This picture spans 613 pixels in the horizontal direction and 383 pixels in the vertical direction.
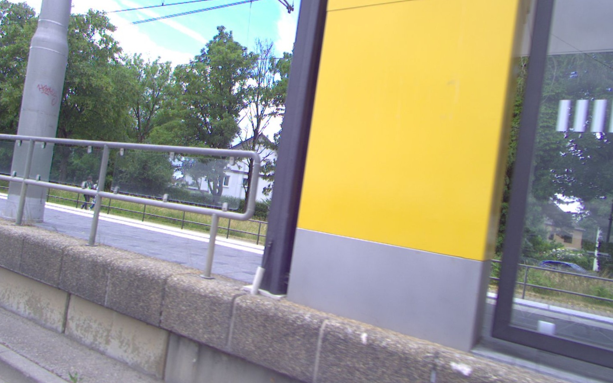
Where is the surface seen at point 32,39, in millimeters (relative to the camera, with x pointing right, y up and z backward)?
(-2975, 1586, -4565)

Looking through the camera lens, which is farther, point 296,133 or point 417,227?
point 296,133

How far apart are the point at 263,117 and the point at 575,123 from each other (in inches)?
1259

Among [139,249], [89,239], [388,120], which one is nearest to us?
[388,120]

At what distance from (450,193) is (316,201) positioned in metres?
0.78

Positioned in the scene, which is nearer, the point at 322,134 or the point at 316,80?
the point at 322,134

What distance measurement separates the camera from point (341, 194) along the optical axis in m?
2.58

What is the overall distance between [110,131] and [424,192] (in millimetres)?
30997

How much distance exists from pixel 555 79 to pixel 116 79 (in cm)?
3194

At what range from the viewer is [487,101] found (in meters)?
2.23

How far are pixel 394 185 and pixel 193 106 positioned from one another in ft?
89.8

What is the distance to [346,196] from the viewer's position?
2567 mm

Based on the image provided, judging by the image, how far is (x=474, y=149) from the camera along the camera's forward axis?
2.25 m

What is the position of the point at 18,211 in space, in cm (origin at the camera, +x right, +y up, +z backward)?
(-295, -20, -426)

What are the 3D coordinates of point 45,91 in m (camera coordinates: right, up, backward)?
(-2.85, 1.05, -4.58)

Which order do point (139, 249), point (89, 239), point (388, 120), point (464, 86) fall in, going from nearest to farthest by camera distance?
1. point (464, 86)
2. point (388, 120)
3. point (89, 239)
4. point (139, 249)

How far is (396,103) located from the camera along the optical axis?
247cm

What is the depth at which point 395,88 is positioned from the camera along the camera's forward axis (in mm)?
2474

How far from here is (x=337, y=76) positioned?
8.71 feet

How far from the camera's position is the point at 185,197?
156 feet

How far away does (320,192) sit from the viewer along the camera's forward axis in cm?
265

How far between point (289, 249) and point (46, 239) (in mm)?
2463
